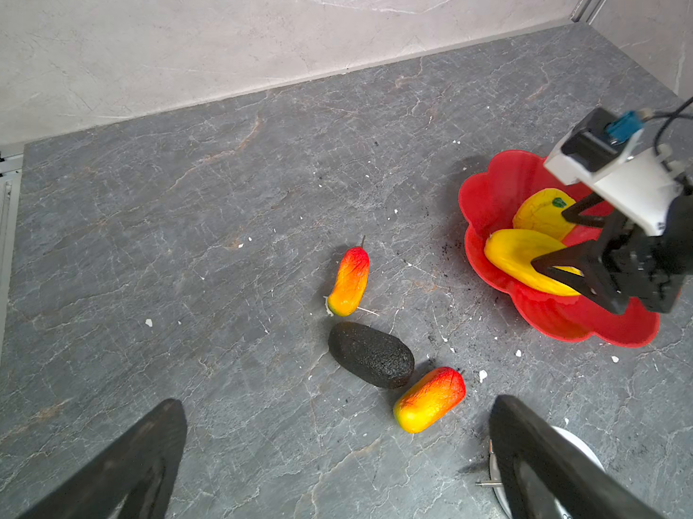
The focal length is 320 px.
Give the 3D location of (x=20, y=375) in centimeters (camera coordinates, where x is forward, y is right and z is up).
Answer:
(33.6, -34.8, -11.6)

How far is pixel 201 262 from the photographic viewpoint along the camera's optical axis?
40.0 cm

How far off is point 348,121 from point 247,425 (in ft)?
1.432

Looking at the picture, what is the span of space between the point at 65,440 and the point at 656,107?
1.000 meters

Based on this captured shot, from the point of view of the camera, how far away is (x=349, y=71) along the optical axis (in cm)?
58.3

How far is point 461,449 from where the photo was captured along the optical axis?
0.333 metres

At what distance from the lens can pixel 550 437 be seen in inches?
3.04

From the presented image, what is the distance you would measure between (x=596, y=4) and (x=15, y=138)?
1.118 metres

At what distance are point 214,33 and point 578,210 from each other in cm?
53.3

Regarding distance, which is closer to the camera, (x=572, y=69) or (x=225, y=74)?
(x=225, y=74)

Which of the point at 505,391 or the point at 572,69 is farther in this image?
the point at 572,69

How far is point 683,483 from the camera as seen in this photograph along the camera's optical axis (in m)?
0.333

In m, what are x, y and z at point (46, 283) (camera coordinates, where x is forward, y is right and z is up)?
(0.379, -0.366, -0.027)

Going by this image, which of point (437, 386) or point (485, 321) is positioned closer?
point (437, 386)

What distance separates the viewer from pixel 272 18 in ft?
1.549

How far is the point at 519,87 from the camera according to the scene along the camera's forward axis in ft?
1.938

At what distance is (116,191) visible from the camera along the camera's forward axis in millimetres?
438

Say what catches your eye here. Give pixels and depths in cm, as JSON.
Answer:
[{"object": "long yellow fruit", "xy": [517, 257], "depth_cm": 37.0}, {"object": "green stem", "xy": [559, 202], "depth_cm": 37.6}, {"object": "red scalloped fruit bowl", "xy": [491, 189], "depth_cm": 45.2}]
